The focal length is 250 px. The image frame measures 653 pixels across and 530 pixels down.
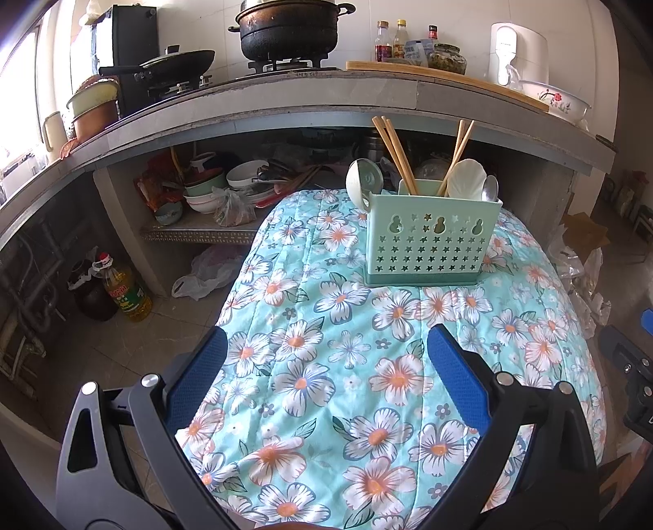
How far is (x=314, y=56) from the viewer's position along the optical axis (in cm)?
52.8

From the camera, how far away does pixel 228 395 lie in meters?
0.24

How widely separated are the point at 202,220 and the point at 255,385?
682 mm

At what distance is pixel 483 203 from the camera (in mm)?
270

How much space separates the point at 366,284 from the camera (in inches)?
14.29

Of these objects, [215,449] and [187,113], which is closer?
[215,449]

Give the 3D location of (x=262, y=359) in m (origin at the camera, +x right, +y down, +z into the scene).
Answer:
(-0.080, 0.121, 0.280)

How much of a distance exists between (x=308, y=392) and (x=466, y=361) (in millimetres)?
213

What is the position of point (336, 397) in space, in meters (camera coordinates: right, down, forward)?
(0.009, 0.148, 0.240)

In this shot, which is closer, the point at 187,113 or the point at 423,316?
the point at 423,316

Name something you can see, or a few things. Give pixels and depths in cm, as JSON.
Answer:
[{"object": "caddy", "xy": [433, 239], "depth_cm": 31.1}, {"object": "floral cloth", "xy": [327, 367], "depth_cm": 26.9}, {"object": "white ladle", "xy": [465, 177], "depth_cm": 30.6}, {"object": "metal spoon", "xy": [490, 188], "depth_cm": 29.0}]

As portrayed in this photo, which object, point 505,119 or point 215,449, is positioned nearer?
point 215,449

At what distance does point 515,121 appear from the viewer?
334mm

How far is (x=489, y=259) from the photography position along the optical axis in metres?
0.38

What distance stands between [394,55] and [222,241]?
0.90 m

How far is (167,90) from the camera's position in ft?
1.85

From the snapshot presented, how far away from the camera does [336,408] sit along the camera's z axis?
23.2 cm
